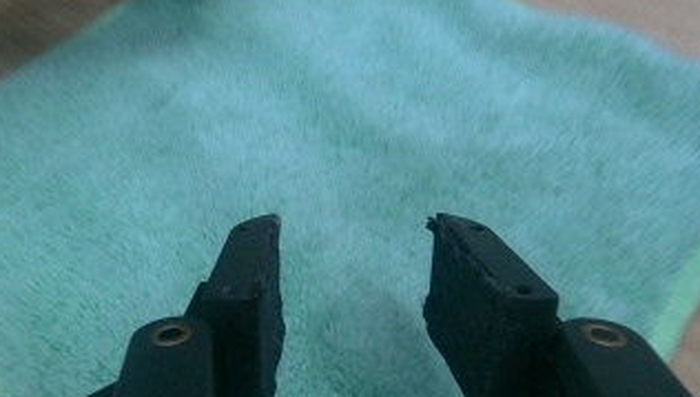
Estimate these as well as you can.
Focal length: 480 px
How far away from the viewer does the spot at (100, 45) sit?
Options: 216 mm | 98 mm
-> 216 mm
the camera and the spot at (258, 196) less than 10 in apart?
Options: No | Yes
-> Yes
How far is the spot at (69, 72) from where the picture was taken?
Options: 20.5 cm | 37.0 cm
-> 20.5 cm
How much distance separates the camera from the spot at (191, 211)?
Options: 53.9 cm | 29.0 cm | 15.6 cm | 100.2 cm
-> 15.6 cm
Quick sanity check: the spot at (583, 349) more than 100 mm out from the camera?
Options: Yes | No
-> No
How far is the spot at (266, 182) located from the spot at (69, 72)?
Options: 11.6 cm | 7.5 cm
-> 11.6 cm
